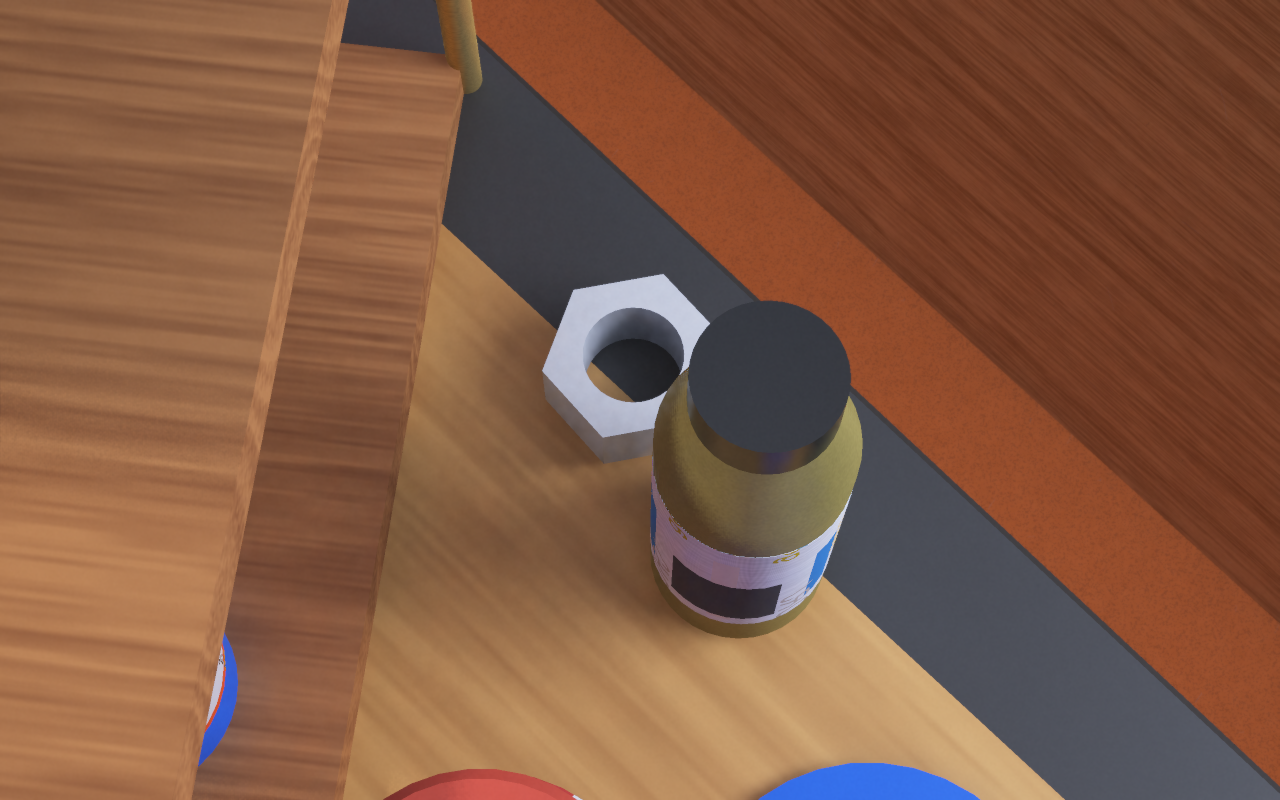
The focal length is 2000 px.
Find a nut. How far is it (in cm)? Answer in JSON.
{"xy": [600, 328], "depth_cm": 48.7}
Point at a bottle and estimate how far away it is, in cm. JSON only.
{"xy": [752, 469], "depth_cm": 37.3}
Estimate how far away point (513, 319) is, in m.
0.503
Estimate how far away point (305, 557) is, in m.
0.470
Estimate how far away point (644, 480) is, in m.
0.489
